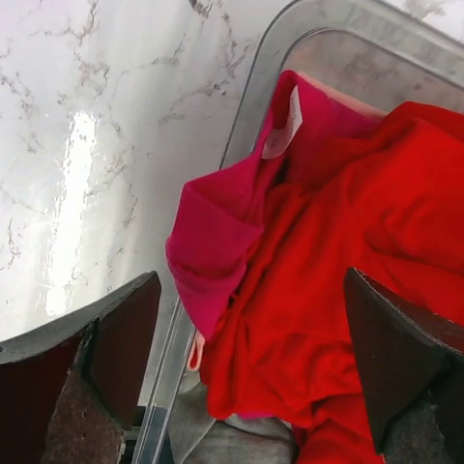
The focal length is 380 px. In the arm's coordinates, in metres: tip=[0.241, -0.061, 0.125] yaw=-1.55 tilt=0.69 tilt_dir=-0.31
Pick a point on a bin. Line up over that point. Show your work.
Bin: pixel (362, 47)
Spot straight below the gripper: (239, 266)
Offset right in the picture ≈ 0.065 m
Offset up in the picture ≈ 0.097 m
Picture right, in the arm's axes = (cos(yaw), sin(yaw)) = (cos(-1.55), sin(-1.55)) = (0.021, -1.000)
Picture up, in the arm's axes = (-sin(yaw), cos(yaw)) = (1.000, 0.021)
Move = offset right × picture right + offset up × picture up = 0.065 × (0.021, -1.000) + 0.097 × (1.000, 0.021) = (0.098, -0.063) m
Target = tip + move = (0.241, -0.061) + (0.098, -0.063) = (0.339, -0.124) m
Distance to move = √(0.098² + (-0.063)²) = 0.117 m
Lined up to begin with (within 0.02 m)? 0.117 ≥ 0.02, so no
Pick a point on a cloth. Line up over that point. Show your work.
Cloth: pixel (436, 203)
Spot straight below the gripper: (239, 266)
Offset right in the picture ≈ 0.110 m
Offset up in the picture ≈ 0.021 m
Picture right, in the arm's axes = (cos(yaw), sin(yaw)) = (cos(-1.55), sin(-1.55)) = (0.021, -1.000)
Picture up, in the arm's axes = (-sin(yaw), cos(yaw)) = (1.000, 0.021)
Move = offset right × picture right + offset up × picture up = 0.110 × (0.021, -1.000) + 0.021 × (1.000, 0.021) = (0.023, -0.110) m
Target = tip + move = (0.241, -0.061) + (0.023, -0.110) = (0.264, -0.171) m
Distance to move = √(0.023² + (-0.110)²) = 0.112 m
Lined up to begin with (within 0.02 m)? 0.112 ≥ 0.02, so no
